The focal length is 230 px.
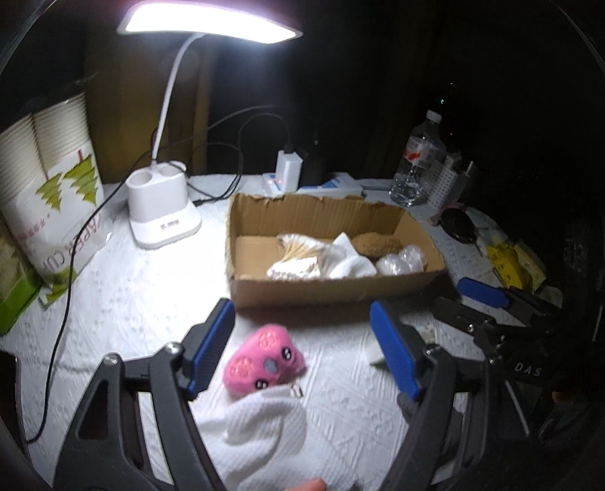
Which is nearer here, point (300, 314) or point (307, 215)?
point (300, 314)

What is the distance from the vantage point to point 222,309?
0.335 ft

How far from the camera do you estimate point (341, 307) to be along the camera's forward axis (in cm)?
26.4

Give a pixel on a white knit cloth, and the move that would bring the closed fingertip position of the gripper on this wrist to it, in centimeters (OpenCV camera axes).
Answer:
(261, 423), offset (-3.1, 10.8, 1.2)

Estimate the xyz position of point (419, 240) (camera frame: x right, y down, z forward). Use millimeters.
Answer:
(173, -5, 309)

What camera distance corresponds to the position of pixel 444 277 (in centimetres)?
34.0

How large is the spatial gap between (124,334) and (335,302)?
0.771ft

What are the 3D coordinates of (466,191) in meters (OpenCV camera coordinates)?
(0.469, -0.150, 0.527)

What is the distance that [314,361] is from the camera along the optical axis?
210 mm

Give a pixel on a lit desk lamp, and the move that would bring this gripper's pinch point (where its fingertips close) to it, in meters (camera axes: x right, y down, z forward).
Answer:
(163, 215), offset (-0.197, -0.075, 0.158)

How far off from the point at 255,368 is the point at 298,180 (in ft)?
0.967

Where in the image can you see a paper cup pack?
[49, 196]

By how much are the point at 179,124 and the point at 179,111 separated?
0.101 feet

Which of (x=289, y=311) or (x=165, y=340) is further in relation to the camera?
(x=289, y=311)

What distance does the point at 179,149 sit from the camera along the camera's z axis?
44.2 cm

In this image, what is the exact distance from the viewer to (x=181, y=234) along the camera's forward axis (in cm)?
28.1

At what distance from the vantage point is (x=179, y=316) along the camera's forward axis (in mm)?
209

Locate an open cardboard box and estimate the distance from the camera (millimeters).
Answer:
(325, 291), 225 millimeters

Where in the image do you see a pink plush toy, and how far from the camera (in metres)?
[263, 361], 0.171 metres

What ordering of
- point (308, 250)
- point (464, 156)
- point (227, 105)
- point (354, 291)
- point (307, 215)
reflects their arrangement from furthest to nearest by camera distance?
point (464, 156)
point (227, 105)
point (307, 215)
point (308, 250)
point (354, 291)

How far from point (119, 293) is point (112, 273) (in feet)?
0.114

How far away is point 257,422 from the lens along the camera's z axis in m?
0.141
